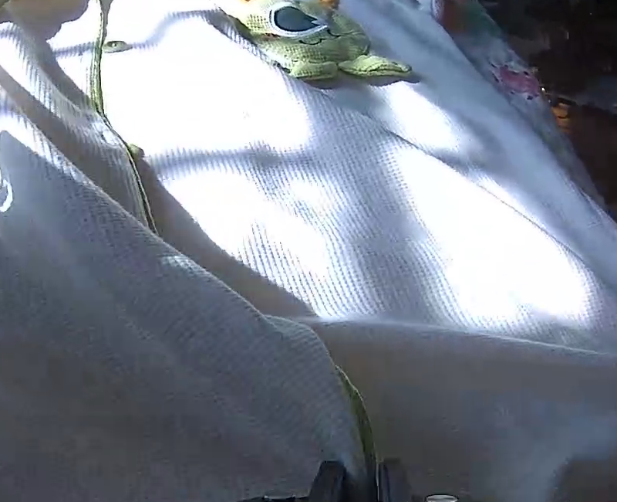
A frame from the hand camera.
Is the spot at 537,230 nearer to the camera than the spot at 62,458, or the other way round?
spot at 62,458
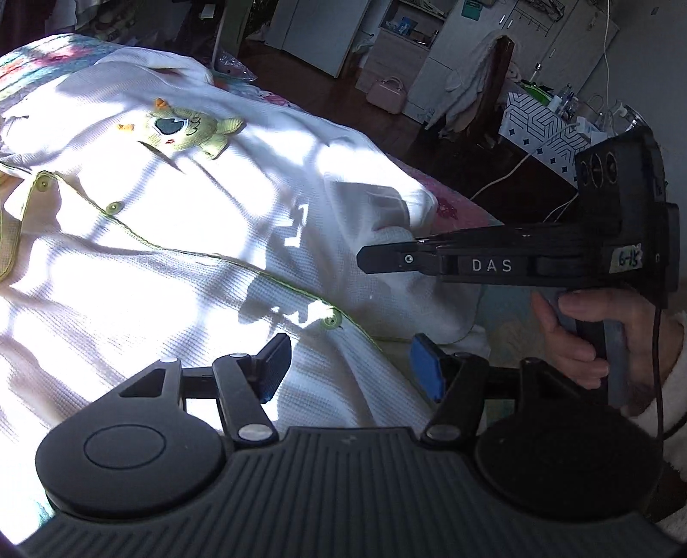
Is the spot at 242,186 nearer to the camera than the spot at 213,277, or the other way round?
spot at 213,277
